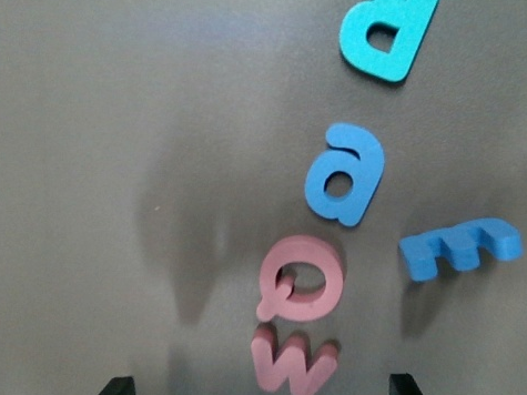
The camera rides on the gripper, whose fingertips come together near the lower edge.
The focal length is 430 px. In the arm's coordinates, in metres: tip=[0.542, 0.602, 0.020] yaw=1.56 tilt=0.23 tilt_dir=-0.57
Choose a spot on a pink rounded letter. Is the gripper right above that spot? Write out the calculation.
Pink rounded letter: pixel (281, 301)
Going straight down, the gripper lands at: (267, 367)
Error right in the picture ≈ 0.006 m
Error up in the picture ≈ 0.030 m
Picture right, in the arm's axes = (cos(yaw), sin(yaw)) = (cos(1.56), sin(1.56)) = (0.011, 1.000)
Picture up, in the arm's axes = (-sin(yaw), cos(yaw)) = (-1.000, 0.011)
Move = error right · picture right + error up · picture up = 0.006 · (0.011, 1.000) + 0.030 · (-1.000, 0.011) = (-0.030, 0.006) m
New position = tip + move = (0.542, 0.602) + (-0.030, 0.006) = (0.512, 0.608) m
Distance to move = √((-0.030)² + 0.006²) = 0.031 m
Lined up (within 0.02 m)? 0.031 ≥ 0.02, so no
